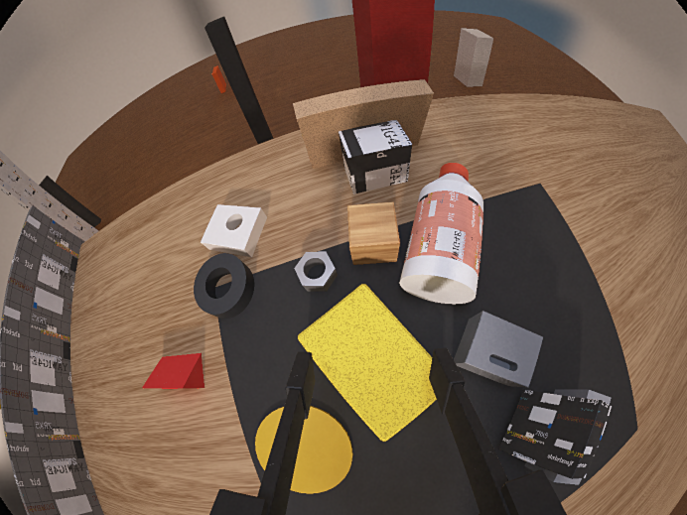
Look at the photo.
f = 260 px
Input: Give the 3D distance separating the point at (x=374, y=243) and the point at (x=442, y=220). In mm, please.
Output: 56 mm
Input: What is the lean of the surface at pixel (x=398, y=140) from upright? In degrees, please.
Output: 90 degrees
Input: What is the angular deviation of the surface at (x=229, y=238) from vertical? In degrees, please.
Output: 90 degrees
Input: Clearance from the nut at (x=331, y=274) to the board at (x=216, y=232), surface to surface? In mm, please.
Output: 58 mm
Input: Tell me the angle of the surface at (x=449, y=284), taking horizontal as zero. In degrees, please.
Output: 89 degrees
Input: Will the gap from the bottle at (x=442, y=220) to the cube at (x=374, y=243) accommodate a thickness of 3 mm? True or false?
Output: true
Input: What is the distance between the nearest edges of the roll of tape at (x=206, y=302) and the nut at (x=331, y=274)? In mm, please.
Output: 47 mm
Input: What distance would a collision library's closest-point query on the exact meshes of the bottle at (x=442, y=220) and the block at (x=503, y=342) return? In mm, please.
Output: 12 mm
